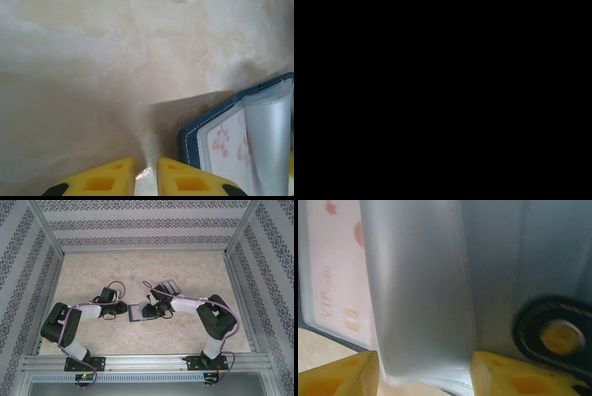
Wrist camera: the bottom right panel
Is the snap button at (558, 337) on the left or right of the gripper as seen in the photo? Tell me briefly.
=> Right, as far as I can tell.
Within 1 in, is the end effector aimed at the whitish credit card at (334, 249)?
=> no
Report the depth value at the whitish credit card at (334, 249). A rough figure will do. Tell me briefly.
=> Close to 4 in.
